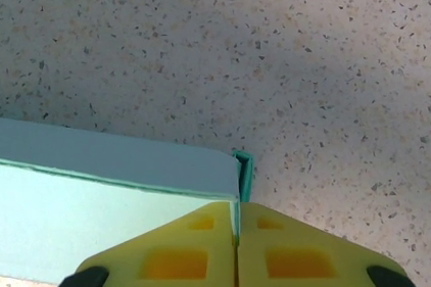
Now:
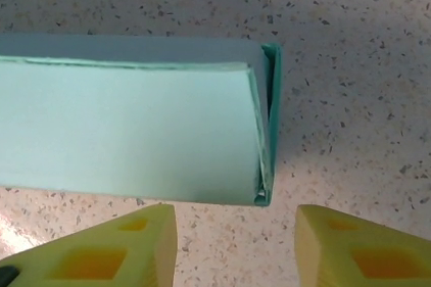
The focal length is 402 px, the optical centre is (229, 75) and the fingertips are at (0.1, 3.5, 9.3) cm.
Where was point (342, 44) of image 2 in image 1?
[323, 70]
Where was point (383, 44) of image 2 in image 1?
[359, 72]
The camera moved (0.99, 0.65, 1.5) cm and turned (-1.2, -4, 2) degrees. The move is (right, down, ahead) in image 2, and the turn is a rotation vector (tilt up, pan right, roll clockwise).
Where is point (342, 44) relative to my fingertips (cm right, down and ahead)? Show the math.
Same point in image 1: (323, 70)
Lens distortion: small
Corrected for the turn = (323, 70) rotated by (1.2, 4, -2) degrees = (353, 58)
Parallax in y = 58 - 44 = 14 px
Pixels from centre = 58 - 75 = -17 px
Depth = (focal length * move down - pixels from centre * move ahead) / parallax = (402 * 0.65 - (-17) * 1.5) / 14 = (261.3 - (-25.5)) / 14 = 286.8 / 14 = 20.5 cm
Right of the camera = (x - centre x) * depth / focal length = (342 - 229) * 20.5 / 402 = 5.8 cm
Down from the camera = (y - centre y) * depth / focal length = (44 - 75) * 20.5 / 402 = -1.6 cm
Offset = (right, down, depth) - fingertips = (5.8, -1.6, 20.5) - (0.1, 3.5, 9.3) = (5.7, -5.1, 11.2) cm
Between the fingers? no
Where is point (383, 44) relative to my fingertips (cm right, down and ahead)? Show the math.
Same point in image 1: (359, 72)
Lens distortion: small
Corrected for the turn = (359, 72) rotated by (1.2, 4, -2) degrees = (390, 58)
Parallax in y = 58 - 44 = 14 px
Pixels from centre = 58 - 75 = -17 px
Depth = (focal length * move down - pixels from centre * move ahead) / parallax = (402 * 0.65 - (-17) * 1.5) / 14 = (261.3 - (-25.5)) / 14 = 286.8 / 14 = 20.5 cm
Right of the camera = (x - centre x) * depth / focal length = (383 - 229) * 20.5 / 402 = 7.9 cm
Down from the camera = (y - centre y) * depth / focal length = (44 - 75) * 20.5 / 402 = -1.6 cm
Offset = (right, down, depth) - fingertips = (7.9, -1.6, 20.5) - (0.1, 3.5, 9.3) = (7.8, -5.1, 11.2) cm
Between the fingers? no
